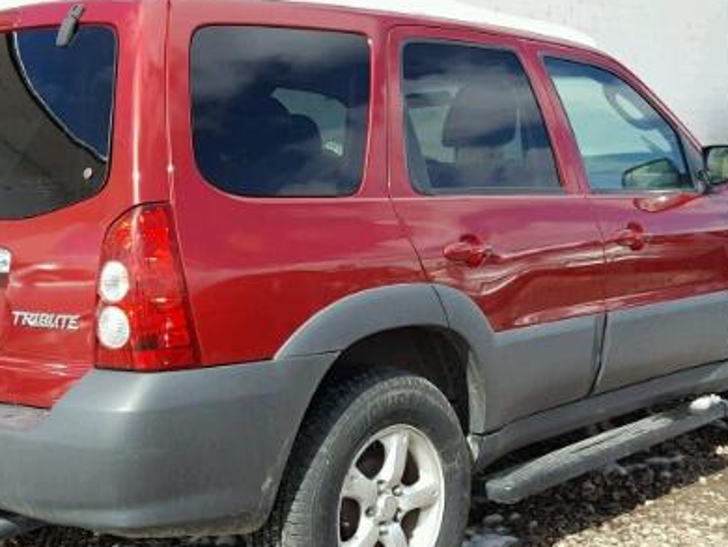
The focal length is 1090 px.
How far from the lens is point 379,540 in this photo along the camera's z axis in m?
3.15

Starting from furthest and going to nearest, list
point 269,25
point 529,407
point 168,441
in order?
point 529,407
point 269,25
point 168,441

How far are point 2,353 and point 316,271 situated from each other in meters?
0.84

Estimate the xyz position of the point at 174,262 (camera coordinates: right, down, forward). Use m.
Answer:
(-0.45, -0.03, 2.60)

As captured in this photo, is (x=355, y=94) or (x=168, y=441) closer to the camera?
(x=168, y=441)

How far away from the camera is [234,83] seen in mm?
2888

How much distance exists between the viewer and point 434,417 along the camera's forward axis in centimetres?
320

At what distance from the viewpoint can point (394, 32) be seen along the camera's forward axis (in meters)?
3.37

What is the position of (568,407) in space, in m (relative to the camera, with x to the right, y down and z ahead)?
(0.70, 0.46, 3.80)

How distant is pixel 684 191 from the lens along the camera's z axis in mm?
4393

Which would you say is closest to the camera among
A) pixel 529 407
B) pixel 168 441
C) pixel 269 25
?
pixel 168 441

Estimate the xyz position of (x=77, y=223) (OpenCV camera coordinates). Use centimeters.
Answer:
(-71, -12, 267)

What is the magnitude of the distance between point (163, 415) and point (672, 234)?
2.37 meters

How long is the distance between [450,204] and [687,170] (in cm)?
157

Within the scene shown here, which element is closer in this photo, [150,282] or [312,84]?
[150,282]

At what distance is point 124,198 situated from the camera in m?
2.62

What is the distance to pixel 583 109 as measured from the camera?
13.4 ft

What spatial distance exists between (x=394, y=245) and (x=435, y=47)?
787 mm

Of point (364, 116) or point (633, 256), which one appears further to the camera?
point (633, 256)

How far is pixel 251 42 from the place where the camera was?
2.97 metres

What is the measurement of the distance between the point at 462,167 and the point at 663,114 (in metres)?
1.35

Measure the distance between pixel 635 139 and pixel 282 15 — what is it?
1.81 metres

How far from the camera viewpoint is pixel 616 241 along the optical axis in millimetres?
3904
